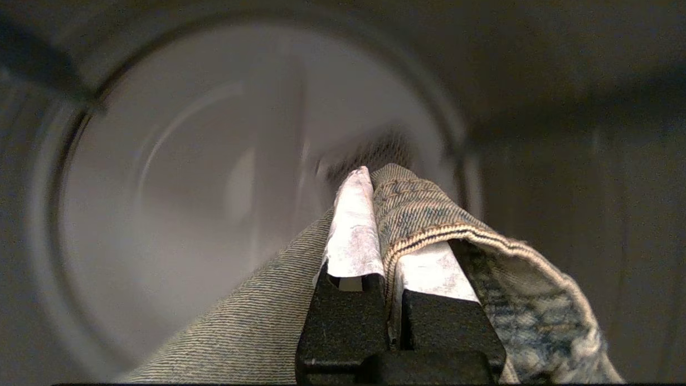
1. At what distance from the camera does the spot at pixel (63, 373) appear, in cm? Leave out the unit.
46.7
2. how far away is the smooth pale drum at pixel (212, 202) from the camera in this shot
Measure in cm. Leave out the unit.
56.9
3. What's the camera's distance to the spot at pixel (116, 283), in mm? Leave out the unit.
536
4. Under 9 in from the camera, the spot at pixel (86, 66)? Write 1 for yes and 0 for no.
0
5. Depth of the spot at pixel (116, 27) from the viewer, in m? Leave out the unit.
0.471
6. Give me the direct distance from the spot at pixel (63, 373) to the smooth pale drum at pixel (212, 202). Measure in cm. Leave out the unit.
28.5
